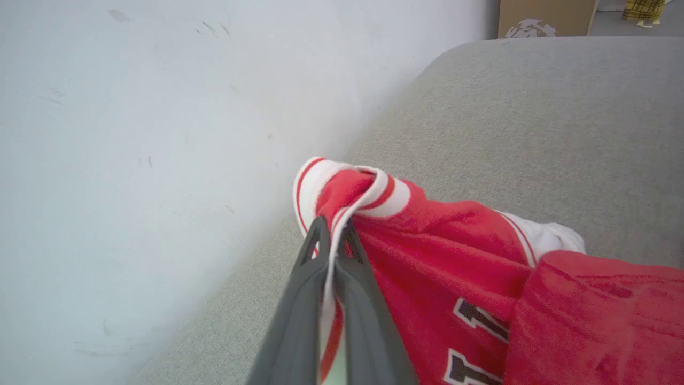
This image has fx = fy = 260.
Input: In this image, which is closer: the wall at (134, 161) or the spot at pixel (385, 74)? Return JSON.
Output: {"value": "wall at (134, 161)"}
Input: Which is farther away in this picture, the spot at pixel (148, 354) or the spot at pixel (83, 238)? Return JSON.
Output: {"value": "spot at pixel (148, 354)"}
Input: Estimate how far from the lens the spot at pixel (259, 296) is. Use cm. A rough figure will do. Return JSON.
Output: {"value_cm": 27}
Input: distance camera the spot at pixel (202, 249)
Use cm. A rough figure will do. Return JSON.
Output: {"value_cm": 40}
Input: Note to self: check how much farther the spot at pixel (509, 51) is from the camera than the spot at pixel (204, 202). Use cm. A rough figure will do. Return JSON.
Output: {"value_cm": 10}
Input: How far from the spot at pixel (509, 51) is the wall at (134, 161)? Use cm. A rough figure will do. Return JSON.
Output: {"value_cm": 63}
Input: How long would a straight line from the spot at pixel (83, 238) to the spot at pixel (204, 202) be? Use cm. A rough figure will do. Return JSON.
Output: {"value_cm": 14}
